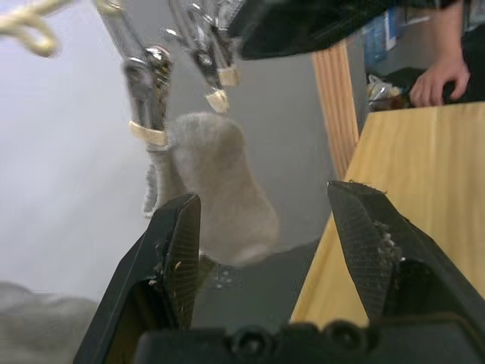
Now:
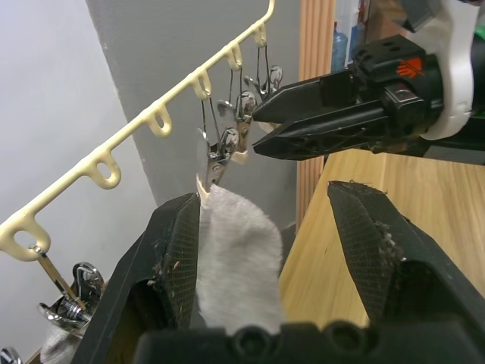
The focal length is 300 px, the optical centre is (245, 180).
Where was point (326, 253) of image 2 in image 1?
hidden
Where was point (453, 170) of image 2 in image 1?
out of view
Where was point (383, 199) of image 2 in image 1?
on the gripper
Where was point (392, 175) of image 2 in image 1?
[447, 129]
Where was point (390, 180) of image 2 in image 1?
[446, 135]
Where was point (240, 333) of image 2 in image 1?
on the gripper
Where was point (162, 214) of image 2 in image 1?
on the gripper
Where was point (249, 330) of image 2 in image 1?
on the gripper
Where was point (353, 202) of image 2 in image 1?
on the gripper
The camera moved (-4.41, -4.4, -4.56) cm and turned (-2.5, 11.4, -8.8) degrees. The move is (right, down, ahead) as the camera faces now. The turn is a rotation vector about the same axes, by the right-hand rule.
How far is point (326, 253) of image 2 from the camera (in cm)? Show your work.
Same point in image 1: hidden, so can't triangulate
Depth by eye ≈ 38.4 cm
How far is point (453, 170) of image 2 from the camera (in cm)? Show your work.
Same point in image 1: out of view, so can't triangulate
Depth by eye ≈ 48.7 cm
